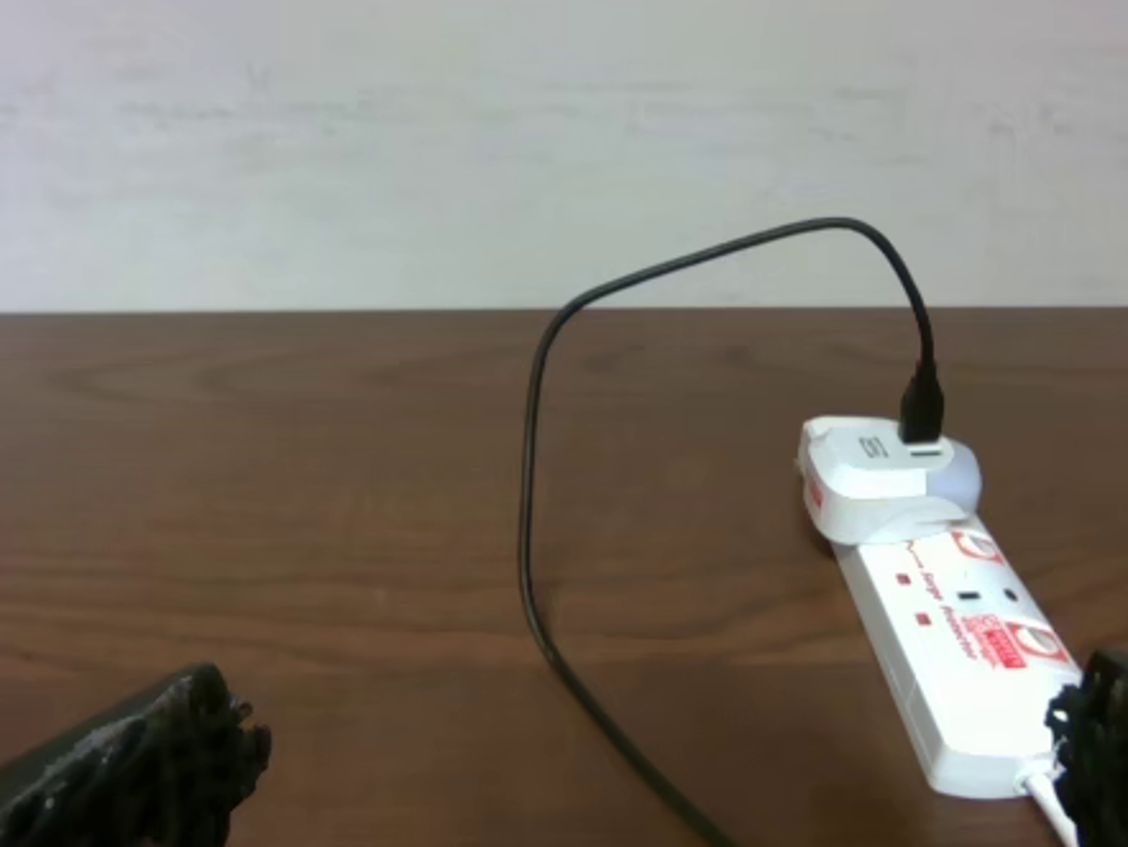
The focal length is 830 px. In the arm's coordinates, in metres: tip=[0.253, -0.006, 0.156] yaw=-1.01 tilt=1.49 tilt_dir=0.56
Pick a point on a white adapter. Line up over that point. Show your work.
White adapter: pixel (886, 487)
Spot straight below the gripper: below the picture
Error right in the picture ≈ 0.098 m
Error up in the picture ≈ 0.217 m
Picture right, in the arm's axes = (cos(yaw), sin(yaw)) = (cos(-1.01), sin(-1.01)) = (0.532, -0.847)
Picture up, in the arm's axes = (-sin(yaw), cos(yaw)) = (0.847, 0.532)
Move = error right × picture right + error up × picture up = 0.098 × (0.532, -0.847) + 0.217 × (0.847, 0.532) = (0.236, 0.032) m
Goal = tip + move = (0.253, -0.006) + (0.236, 0.032) = (0.489, 0.026) m
Length of the move = √(0.236² + 0.032²) = 0.238 m
Lined up to begin with (within 0.02 m)? 0.238 ≥ 0.02, so no
